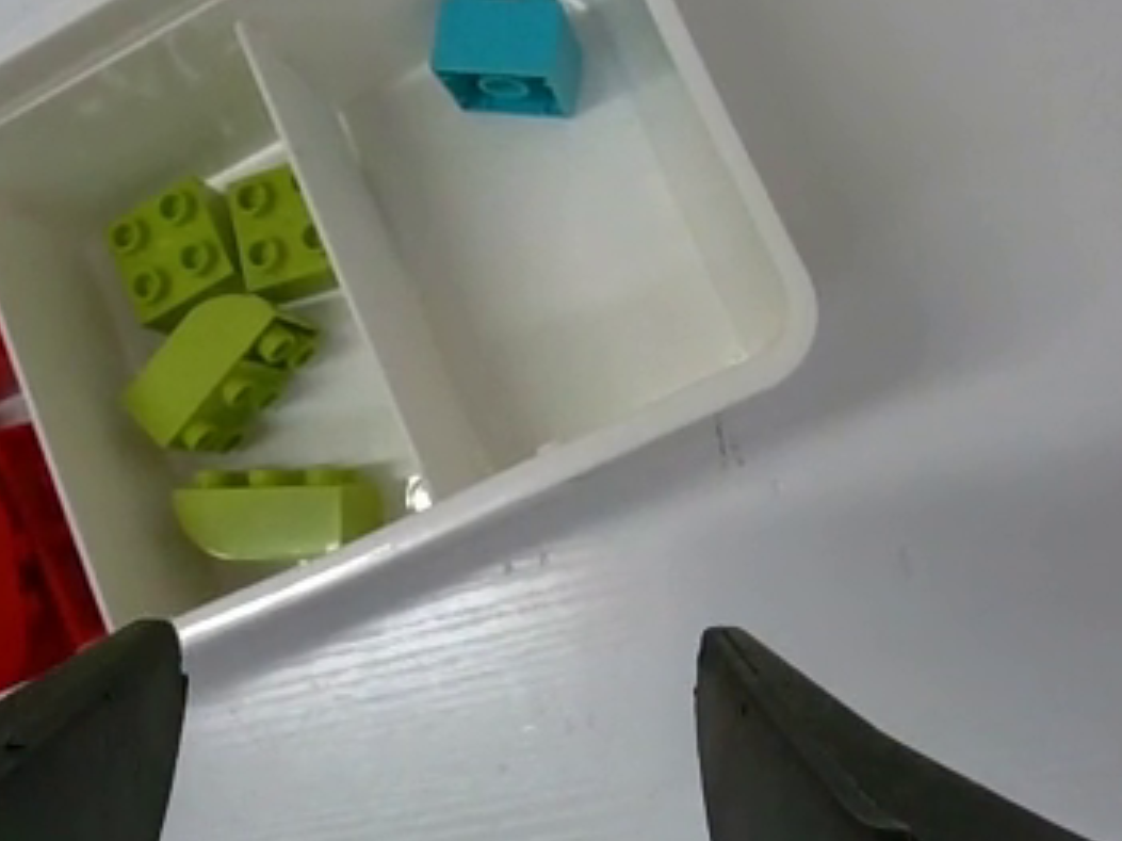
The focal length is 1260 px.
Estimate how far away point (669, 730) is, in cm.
33.2
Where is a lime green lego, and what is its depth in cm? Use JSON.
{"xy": [238, 350], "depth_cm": 32.5}
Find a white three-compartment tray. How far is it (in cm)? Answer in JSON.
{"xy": [564, 286], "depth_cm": 33.9}
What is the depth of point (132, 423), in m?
0.348
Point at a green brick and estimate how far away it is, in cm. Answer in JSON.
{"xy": [244, 516], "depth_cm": 32.6}
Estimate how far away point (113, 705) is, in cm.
12.3
